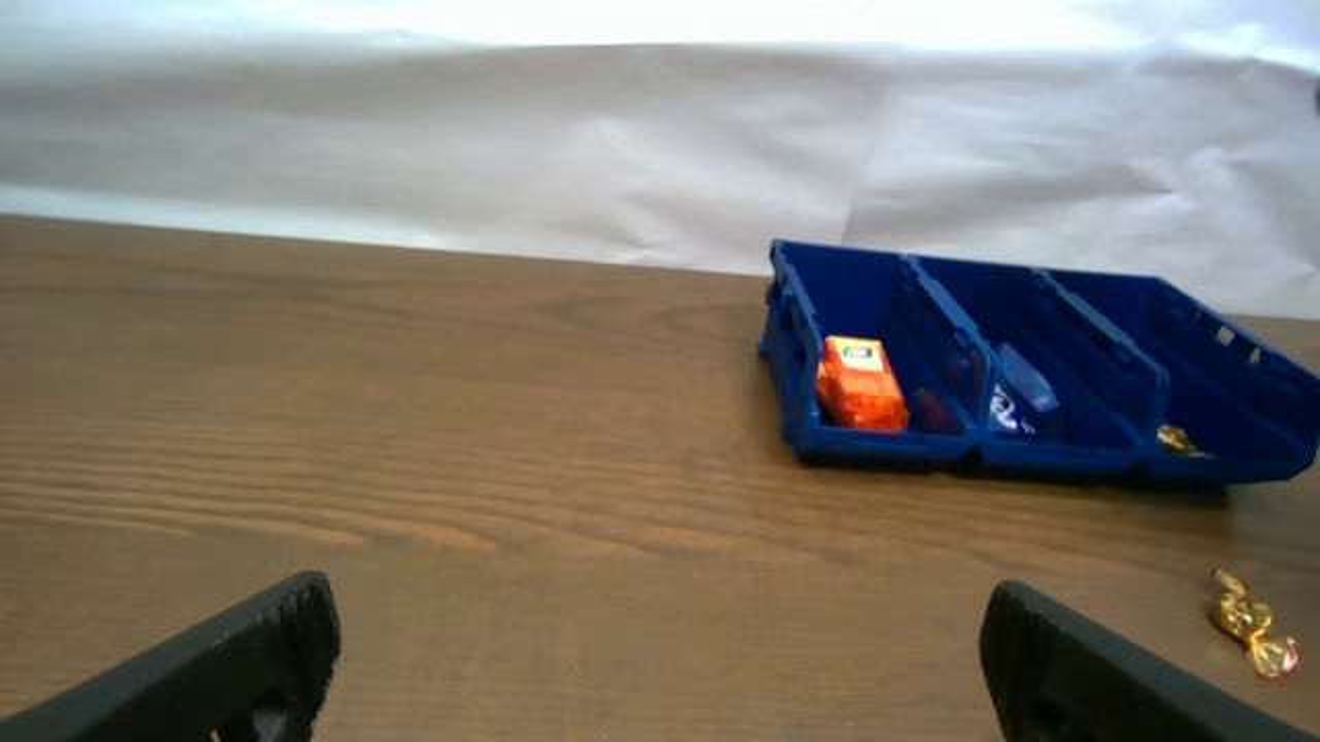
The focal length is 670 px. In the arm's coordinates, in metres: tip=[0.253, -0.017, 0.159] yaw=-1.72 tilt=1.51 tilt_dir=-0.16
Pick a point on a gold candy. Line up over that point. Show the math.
Gold candy: at (1240, 615)
Spot straight below the gripper: below the picture
Gap right in the picture ≈ 0.292 m
Gap up in the picture ≈ 0.165 m
Picture right, in the arm's axes = (cos(yaw), sin(yaw)) = (cos(-1.72), sin(-1.72)) = (-0.149, -0.989)
Picture up, in the arm's axes = (-sin(yaw), cos(yaw)) = (0.989, -0.149)
Move = gap right × picture right + gap up × picture up = 0.292 × (-0.149, -0.989) + 0.165 × (0.989, -0.149) = (0.120, -0.313) m
New position = tip + move = (0.253, -0.017) + (0.120, -0.313) = (0.373, -0.330) m
Distance to move = √(0.120² + (-0.313)²) = 0.335 m
Already lined up (within 0.02 m)? 0.335 ≥ 0.02, so no
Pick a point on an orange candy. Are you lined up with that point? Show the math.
Orange candy: at (859, 392)
Spot straight below the gripper: below the picture
Gap right in the picture ≈ 0.121 m
Gap up in the picture ≈ 0.270 m
Picture right, in the arm's axes = (cos(yaw), sin(yaw)) = (cos(-1.72), sin(-1.72)) = (-0.149, -0.989)
Picture up, in the arm's axes = (-sin(yaw), cos(yaw)) = (0.989, -0.149)
Move = gap right × picture right + gap up × picture up = 0.121 × (-0.149, -0.989) + 0.270 × (0.989, -0.149) = (0.249, -0.160) m
New position = tip + move = (0.253, -0.017) + (0.249, -0.160) = (0.502, -0.177) m
Distance to move = √(0.249² + (-0.160)²) = 0.296 m
Lined up (within 0.02 m)? 0.296 ≥ 0.02, so no
